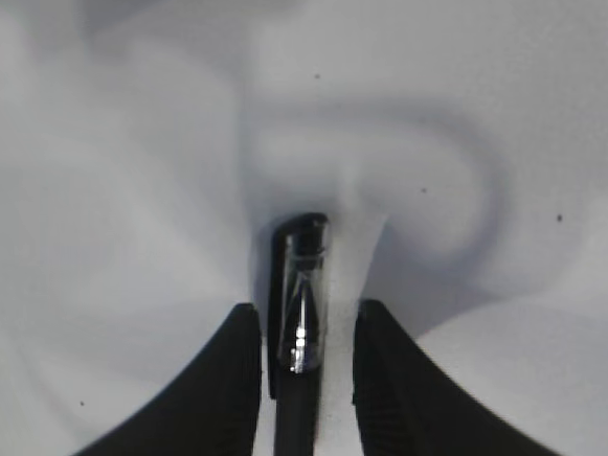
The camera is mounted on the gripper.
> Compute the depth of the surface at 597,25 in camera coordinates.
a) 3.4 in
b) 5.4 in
a) 3.4 in
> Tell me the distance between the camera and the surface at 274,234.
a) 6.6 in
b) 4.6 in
b) 4.6 in
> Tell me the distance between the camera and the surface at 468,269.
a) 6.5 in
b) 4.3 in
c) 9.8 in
b) 4.3 in
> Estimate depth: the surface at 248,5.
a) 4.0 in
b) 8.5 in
a) 4.0 in
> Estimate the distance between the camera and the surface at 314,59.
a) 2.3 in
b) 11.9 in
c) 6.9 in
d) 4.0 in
d) 4.0 in
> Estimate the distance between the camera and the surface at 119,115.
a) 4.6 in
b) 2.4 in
a) 4.6 in
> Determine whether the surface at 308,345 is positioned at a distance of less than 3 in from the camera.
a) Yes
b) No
b) No
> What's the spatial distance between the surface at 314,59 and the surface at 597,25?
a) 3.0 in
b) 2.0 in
b) 2.0 in
